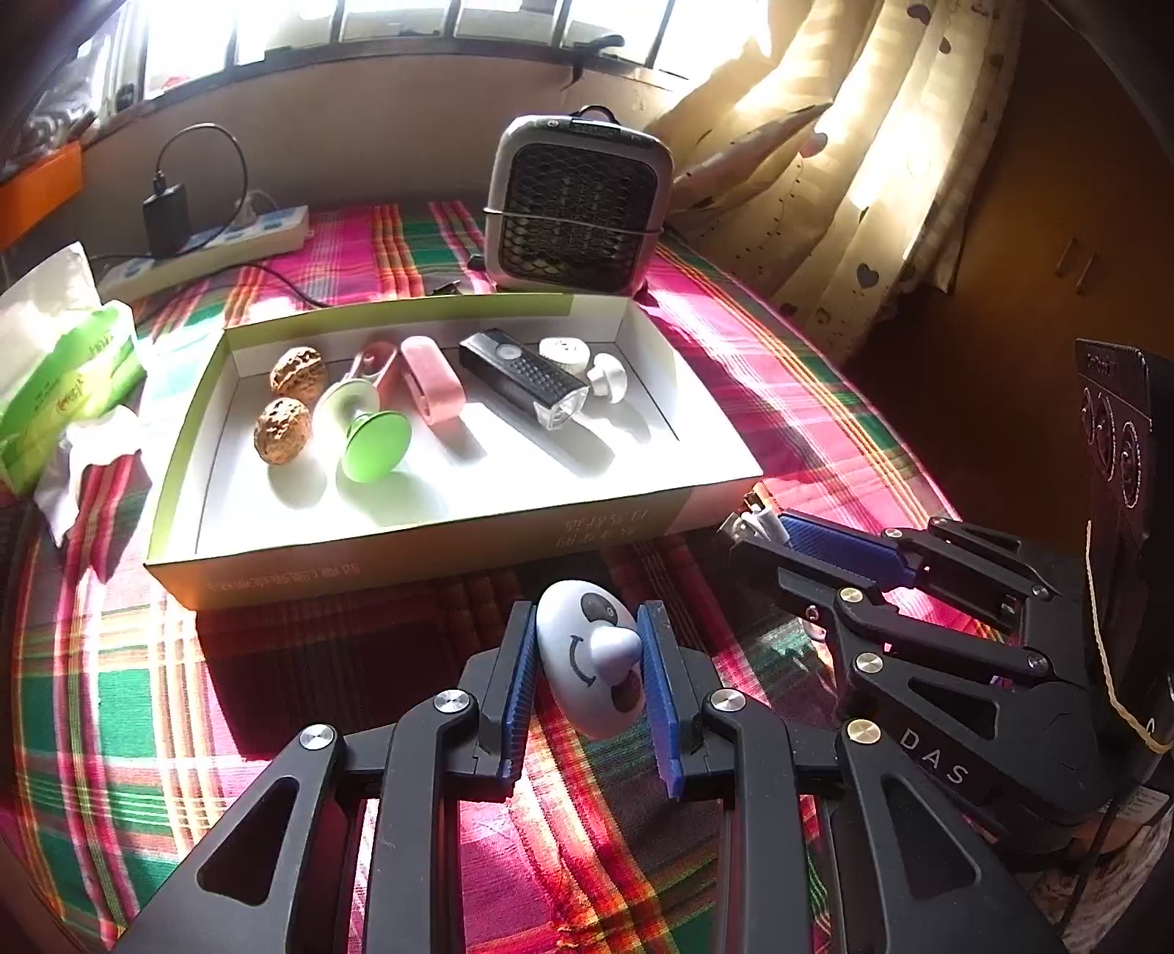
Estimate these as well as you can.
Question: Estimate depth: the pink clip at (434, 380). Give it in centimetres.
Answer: 19.1cm.

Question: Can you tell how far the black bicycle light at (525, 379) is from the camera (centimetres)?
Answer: 20.5cm.

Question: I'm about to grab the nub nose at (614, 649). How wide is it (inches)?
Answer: 0.5in.

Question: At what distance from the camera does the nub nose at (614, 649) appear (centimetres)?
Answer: 10.5cm.

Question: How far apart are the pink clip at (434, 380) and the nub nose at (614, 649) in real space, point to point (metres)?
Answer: 0.145m.

